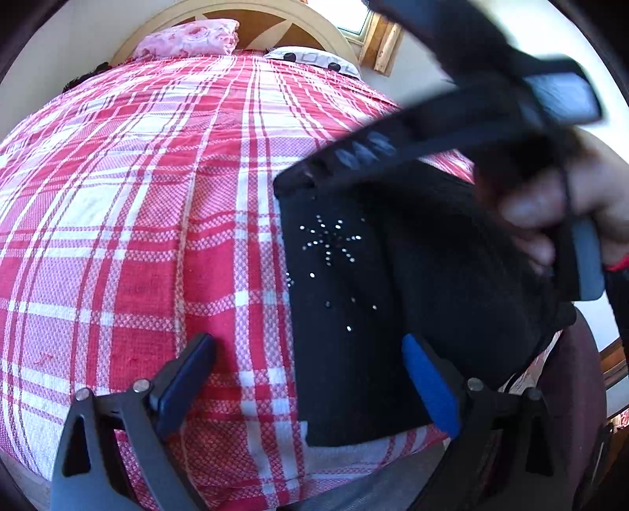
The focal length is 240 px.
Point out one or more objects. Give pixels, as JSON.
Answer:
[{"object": "round wooden headboard", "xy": [267, 19]}, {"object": "spotted white pillow", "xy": [314, 59]}, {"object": "pink pillow", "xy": [193, 39]}, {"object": "window", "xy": [362, 19]}]

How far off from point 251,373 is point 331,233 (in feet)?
0.249

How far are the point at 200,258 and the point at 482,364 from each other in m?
0.167

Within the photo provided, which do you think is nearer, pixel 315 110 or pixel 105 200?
pixel 105 200

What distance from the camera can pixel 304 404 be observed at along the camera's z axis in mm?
89

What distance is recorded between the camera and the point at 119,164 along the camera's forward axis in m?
0.148

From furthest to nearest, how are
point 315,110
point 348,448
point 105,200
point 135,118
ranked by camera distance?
point 315,110 → point 135,118 → point 105,200 → point 348,448

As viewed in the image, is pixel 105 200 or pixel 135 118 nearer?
pixel 105 200

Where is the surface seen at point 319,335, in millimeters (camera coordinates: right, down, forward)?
(5, 27, 97)

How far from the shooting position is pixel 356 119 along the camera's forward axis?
1.164ft

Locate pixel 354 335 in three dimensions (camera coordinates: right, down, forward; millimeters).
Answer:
(19, 28, 96)

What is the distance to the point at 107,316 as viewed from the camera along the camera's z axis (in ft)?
0.283

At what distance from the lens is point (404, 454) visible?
94 mm

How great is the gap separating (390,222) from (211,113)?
0.859 ft

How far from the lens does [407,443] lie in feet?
0.309

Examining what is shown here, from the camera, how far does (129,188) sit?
5.30 inches

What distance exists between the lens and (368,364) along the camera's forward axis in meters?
0.093

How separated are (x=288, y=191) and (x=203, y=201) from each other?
5.6cm
